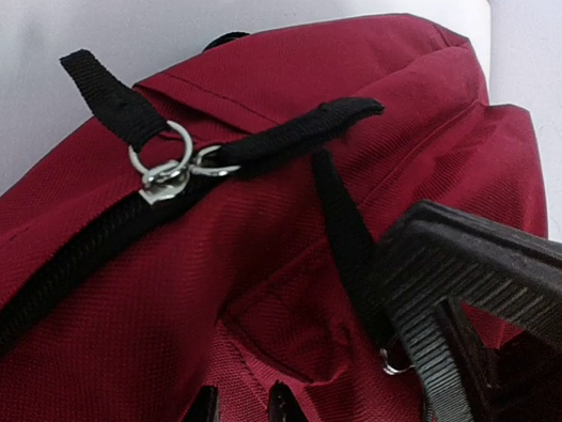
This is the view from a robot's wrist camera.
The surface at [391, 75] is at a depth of 12.8 centimeters.
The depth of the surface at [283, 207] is 8.8 centimeters.
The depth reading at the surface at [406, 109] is 12.2 centimeters.
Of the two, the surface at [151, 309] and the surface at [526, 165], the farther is the surface at [526, 165].
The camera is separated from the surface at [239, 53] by 11.8 centimeters.
